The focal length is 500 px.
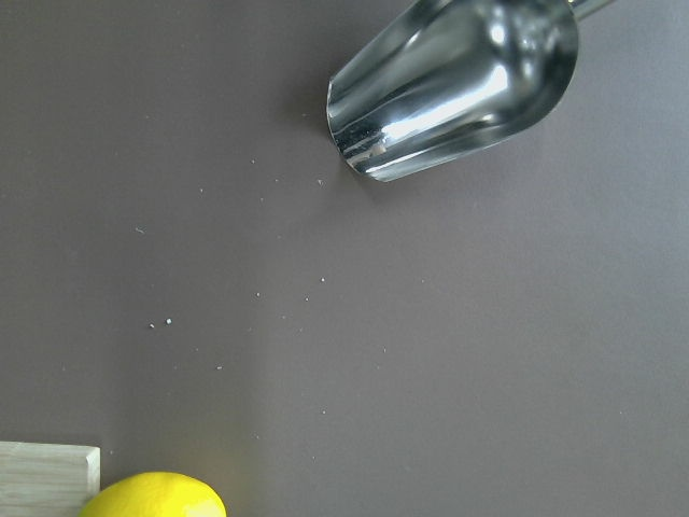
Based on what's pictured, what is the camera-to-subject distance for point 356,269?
0.33 metres

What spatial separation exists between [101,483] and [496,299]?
0.29m

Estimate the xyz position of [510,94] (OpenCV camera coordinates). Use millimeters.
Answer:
(99, -97, 297)

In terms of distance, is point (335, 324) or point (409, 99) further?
point (335, 324)

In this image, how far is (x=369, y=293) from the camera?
32.8cm

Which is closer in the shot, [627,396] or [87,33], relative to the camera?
[87,33]

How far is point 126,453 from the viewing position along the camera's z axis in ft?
1.08

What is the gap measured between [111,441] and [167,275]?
0.12 m

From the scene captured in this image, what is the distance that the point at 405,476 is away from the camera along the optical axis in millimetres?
337

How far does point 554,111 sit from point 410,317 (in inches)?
6.49

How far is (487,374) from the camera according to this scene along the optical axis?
334 millimetres

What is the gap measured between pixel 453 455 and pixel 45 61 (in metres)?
0.37

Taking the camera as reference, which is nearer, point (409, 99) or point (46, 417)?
point (409, 99)

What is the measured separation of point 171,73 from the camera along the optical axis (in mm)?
316

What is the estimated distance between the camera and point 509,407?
1.104 ft

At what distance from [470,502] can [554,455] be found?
0.216ft

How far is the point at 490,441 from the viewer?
337 mm

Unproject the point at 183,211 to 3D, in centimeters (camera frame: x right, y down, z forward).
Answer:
(-10.5, -2.9, 32.1)

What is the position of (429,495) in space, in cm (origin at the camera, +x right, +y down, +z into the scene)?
(5.7, 16.3, 33.8)

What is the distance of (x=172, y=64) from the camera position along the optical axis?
1.037 ft

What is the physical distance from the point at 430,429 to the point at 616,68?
26.9 centimetres
